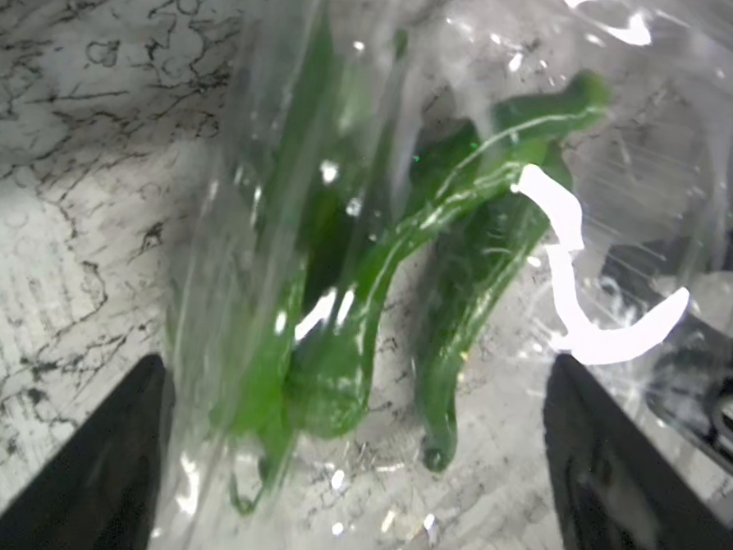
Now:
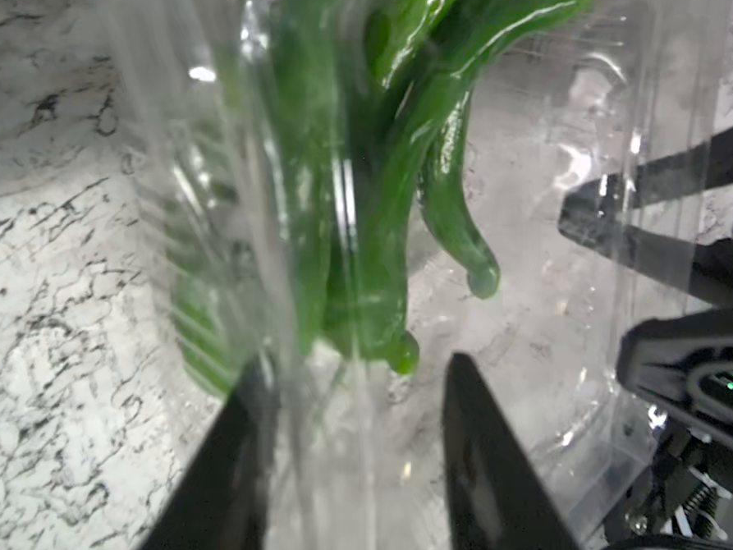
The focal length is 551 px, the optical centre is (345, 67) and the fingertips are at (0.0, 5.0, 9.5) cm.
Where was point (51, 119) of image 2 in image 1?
[157, 245]
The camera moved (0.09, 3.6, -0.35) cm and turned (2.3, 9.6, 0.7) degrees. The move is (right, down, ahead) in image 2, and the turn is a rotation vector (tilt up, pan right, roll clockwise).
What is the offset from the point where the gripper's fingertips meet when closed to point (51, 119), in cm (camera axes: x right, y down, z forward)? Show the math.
In image 1: (157, 245)
Lens distortion: small
Corrected for the turn = (157, 245) rotated by (-2.3, -9.6, -0.7) degrees = (45, 288)
Parallax in y = 288 - 119 = 169 px
Pixels from centre = 288 - 67 = 221 px
Depth = (focal length · move down - pixels from centre · move ahead) / parallax = (551 · 3.6 - 221 · (-0.35)) / 169 = (1983.6 - (-77.35)) / 169 = 2060.95 / 169 = 12.2 cm
Right of the camera = (x - centre x) · depth / focal length = (51 - 345) · 12.2 / 551 = -6.5 cm
Down from the camera = (y - centre y) · depth / focal length = (119 - 67) · 12.2 / 551 = 1.2 cm
Offset = (right, down, depth) - fingertips = (-6.5, 1.2, 12.2) - (0.0, 5.0, 9.5) = (-6.5, -3.8, 2.7) cm
Is that point where the fingertips would close? no
